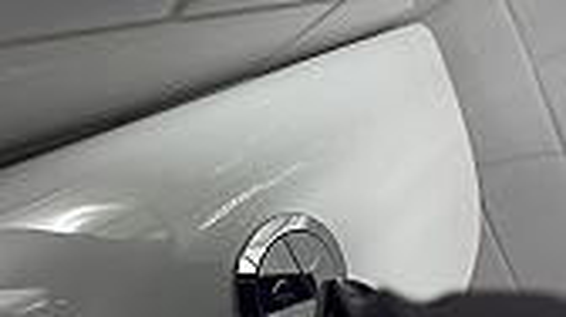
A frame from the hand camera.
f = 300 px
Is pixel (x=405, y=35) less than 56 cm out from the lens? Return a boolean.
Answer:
true
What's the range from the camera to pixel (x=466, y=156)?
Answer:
~25.3 cm
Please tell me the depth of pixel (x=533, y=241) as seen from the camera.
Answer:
~29.6 cm
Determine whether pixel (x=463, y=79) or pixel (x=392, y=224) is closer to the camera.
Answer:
pixel (x=392, y=224)
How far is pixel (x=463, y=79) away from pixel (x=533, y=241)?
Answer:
~17.5 cm
